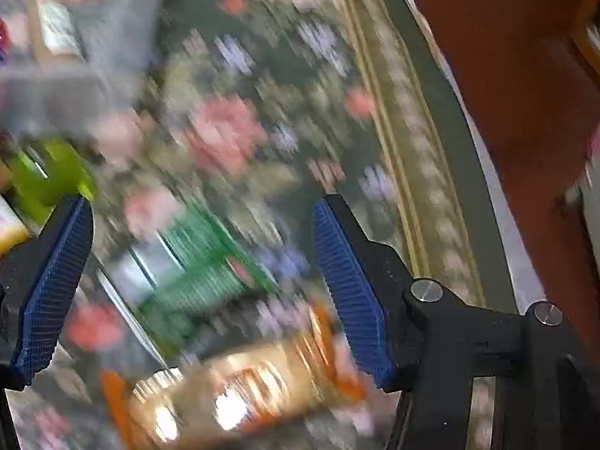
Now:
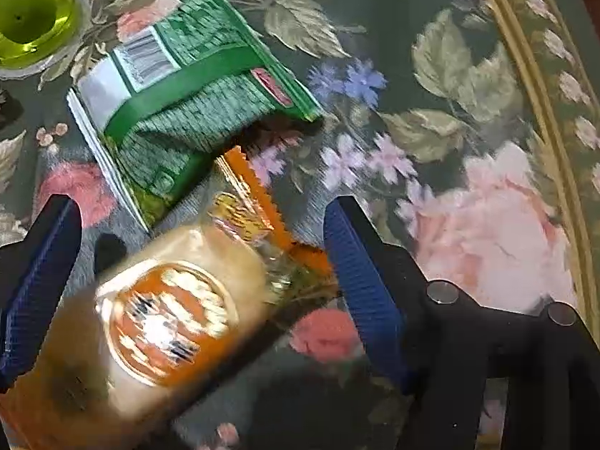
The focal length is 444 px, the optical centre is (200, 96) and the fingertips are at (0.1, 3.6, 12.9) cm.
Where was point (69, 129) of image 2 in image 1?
[99, 291]
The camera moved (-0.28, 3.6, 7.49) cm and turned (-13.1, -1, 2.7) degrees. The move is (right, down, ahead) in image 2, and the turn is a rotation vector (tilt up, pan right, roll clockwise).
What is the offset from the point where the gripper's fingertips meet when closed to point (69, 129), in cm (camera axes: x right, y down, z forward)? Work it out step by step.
Match in image 1: (99, 291)
Lens distortion: too large to triangulate
Depth ~ 15.3 cm
Right of the camera ~ -4.7 cm
Down from the camera ~ 1.2 cm
From the fingertips = (right, down, depth) - fingertips = (-4.7, 1.2, 15.3) - (0.1, 3.6, 12.9) = (-4.8, -2.4, 2.4) cm
Is that point where the fingertips would close? no
